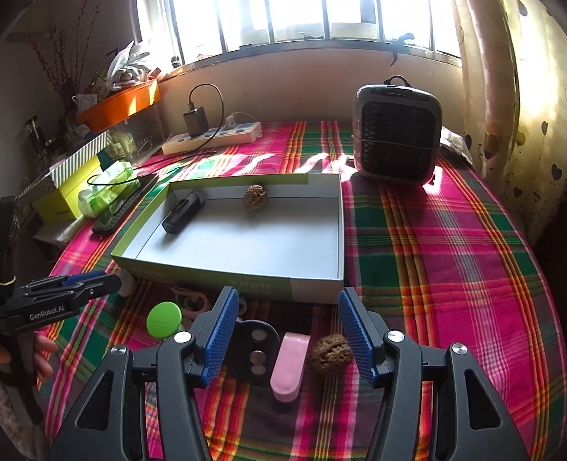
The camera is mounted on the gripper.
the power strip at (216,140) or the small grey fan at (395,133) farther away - the power strip
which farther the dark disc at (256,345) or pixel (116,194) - pixel (116,194)
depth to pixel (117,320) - 7.1 inches
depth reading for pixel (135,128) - 19.9 inches
